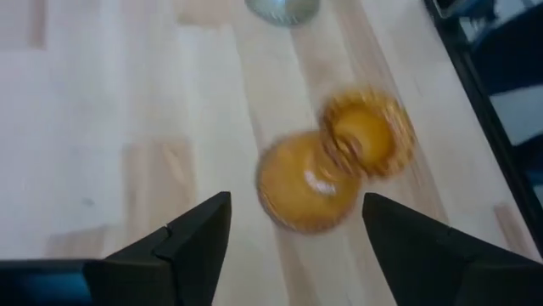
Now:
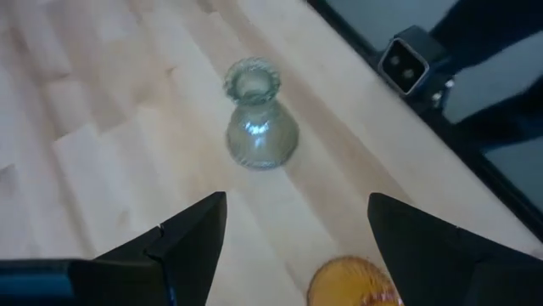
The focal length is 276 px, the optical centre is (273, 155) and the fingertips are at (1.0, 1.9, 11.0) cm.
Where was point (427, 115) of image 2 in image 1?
[455, 50]
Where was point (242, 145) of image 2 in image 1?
out of view
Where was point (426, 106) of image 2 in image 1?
[457, 40]
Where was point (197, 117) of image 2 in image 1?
out of view
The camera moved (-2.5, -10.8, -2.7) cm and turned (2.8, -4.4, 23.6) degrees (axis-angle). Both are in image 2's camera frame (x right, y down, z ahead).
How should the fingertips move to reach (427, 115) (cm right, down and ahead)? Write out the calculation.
Same point in image 1: (455, 50)
Lens distortion: small
Corrected for the turn = (455, 50) rotated by (-2.8, 4.4, -23.6) degrees = (424, -9)
Parallax in y = -9 - 115 = -124 px
Pixels from centre = -9 - 155 = -164 px
Depth = (focal length × move down - pixels from centre × move ahead) / parallax = (276 × (-10.8) - (-164) × (-2.7)) / (-124) = (-2980.8 - 442.8) / (-124) = -3423.6 / (-124) = 27.6 cm
Right of the camera = (x - centre x) × depth / focal length = (427 - 273) × 27.6 / 276 = 15.4 cm
Down from the camera = (y - centre y) × depth / focal length = (115 - 155) × 27.6 / 276 = -4.0 cm
From the fingertips = (right, down, depth) - fingertips = (15.4, -4.0, 27.6) - (1.0, 1.9, 11.0) = (14.4, -5.9, 16.6) cm
If I closed now, would that point be between the fingertips? no
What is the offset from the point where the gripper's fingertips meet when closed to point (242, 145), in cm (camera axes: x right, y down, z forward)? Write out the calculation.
Same point in image 1: out of view, so can't triangulate
Depth ≈ 26.5 cm
Right of the camera = (x - centre x) × depth / focal length = (242 - 273) × 26.5 / 276 = -3.0 cm
Down from the camera = (y - centre y) × depth / focal length = (145 - 155) × 26.5 / 276 = -1.0 cm
From the fingertips = (right, down, depth) - fingertips = (-3.0, -1.0, 26.5) - (1.0, 1.9, 11.0) = (-4.0, -2.9, 15.5) cm
If I closed now, would that point be between the fingertips? no
